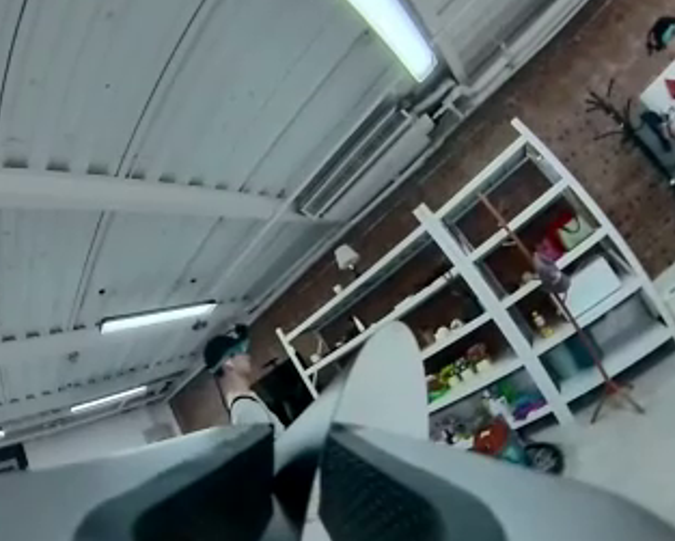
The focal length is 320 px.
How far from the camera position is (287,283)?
161.50 inches

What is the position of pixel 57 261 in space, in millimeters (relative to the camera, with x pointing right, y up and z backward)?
(-2020, 59, -1859)

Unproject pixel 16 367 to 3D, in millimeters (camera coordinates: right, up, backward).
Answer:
(-3301, -1035, -2371)

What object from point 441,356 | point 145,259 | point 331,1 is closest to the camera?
point 331,1

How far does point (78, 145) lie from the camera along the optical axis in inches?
52.94

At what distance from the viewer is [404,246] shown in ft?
8.617

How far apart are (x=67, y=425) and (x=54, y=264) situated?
3.593 metres

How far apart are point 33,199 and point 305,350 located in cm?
301.4

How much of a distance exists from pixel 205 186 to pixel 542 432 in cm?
313.9

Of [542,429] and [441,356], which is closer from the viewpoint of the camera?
[542,429]

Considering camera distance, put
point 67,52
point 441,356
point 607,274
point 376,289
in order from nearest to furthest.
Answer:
point 67,52, point 607,274, point 441,356, point 376,289

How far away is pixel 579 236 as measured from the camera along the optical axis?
6.493ft

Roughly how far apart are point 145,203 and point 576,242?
2.852 meters

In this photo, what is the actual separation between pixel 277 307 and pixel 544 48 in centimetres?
416.2

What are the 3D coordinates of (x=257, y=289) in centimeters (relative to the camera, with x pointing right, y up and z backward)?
(-110.6, -27.5, -440.6)

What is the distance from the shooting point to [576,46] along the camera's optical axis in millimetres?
2216

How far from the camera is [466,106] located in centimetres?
261.8

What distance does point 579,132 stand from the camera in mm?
2347

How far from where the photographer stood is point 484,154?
2804 millimetres

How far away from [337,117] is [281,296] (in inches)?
98.34

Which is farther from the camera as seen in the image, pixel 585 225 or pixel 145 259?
pixel 145 259

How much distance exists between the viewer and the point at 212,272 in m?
3.403

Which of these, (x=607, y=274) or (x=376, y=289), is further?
(x=376, y=289)
